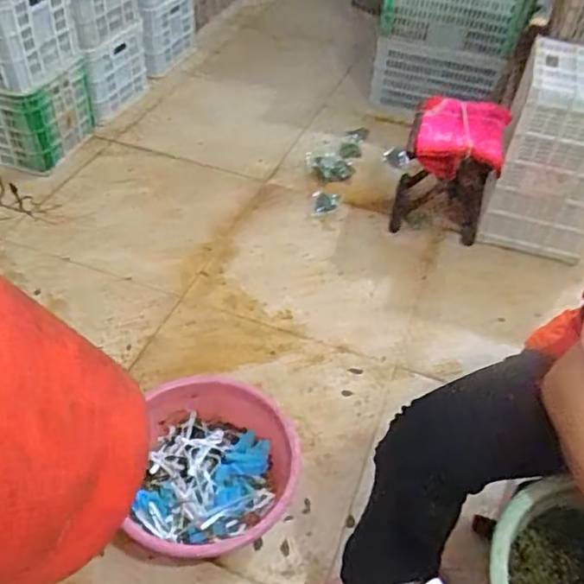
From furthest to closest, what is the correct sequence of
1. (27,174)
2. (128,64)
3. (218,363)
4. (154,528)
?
(128,64), (27,174), (218,363), (154,528)

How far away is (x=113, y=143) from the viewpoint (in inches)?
81.48

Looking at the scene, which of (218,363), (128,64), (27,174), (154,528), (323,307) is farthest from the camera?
(128,64)

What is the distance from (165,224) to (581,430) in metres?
1.326

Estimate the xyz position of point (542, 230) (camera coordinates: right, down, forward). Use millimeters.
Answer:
(744, -183, 1764)

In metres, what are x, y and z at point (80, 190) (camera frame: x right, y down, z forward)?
(-0.661, -0.318, 1.861)

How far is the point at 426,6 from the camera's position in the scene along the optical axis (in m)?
2.298

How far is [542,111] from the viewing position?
5.048 ft

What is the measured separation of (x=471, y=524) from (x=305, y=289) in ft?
2.441

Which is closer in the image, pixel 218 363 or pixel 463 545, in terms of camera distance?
pixel 463 545

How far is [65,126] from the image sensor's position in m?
1.887

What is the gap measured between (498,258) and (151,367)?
106.0 cm

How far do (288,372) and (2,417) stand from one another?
100.4 centimetres

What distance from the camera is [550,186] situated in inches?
66.55

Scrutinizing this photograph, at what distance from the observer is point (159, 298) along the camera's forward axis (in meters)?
1.568

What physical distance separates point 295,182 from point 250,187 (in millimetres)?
154

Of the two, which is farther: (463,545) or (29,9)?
(29,9)

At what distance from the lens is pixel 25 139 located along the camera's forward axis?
5.927 ft

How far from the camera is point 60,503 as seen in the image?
56.2cm

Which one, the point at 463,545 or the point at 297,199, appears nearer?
the point at 463,545

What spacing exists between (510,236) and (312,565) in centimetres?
114.4

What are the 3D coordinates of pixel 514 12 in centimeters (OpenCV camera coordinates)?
(79.7, -100.1, 213.0)

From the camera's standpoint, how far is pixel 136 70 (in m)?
2.277
